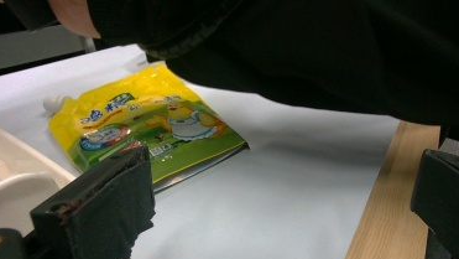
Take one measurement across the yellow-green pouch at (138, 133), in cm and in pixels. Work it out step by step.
Physical span ≈ 14.2 cm
Opposite edges: (72, 161), (208, 105)
Span in pixels = √((208 − 72)² + (161 − 105)²) = 147 px
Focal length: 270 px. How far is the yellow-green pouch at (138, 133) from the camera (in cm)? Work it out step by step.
Depth = focal length × physical span / span in pixels = 270 × 14.2 / 147 = 26.1 cm
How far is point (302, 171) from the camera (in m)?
0.24
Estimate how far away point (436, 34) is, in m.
0.15
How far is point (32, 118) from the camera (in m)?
0.29
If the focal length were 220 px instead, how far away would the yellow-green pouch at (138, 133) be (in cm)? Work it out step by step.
Depth = focal length × physical span / span in pixels = 220 × 14.2 / 147 = 21.3 cm
